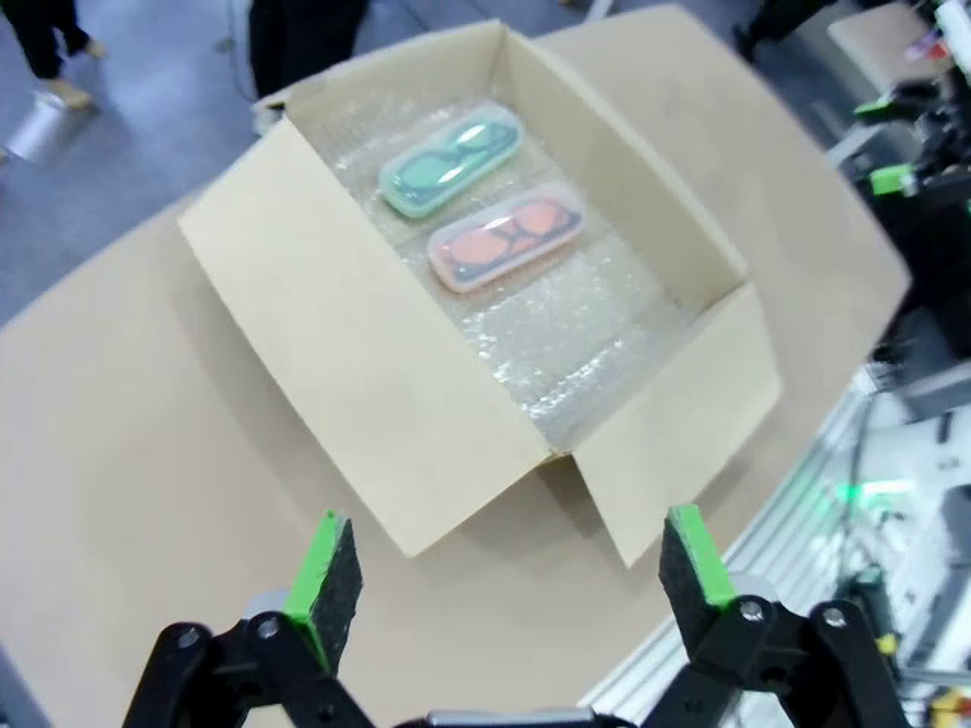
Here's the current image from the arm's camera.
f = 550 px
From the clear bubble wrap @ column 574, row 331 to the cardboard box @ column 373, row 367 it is 20.5 centimetres.
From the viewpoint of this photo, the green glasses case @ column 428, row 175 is 48.8 centimetres away.
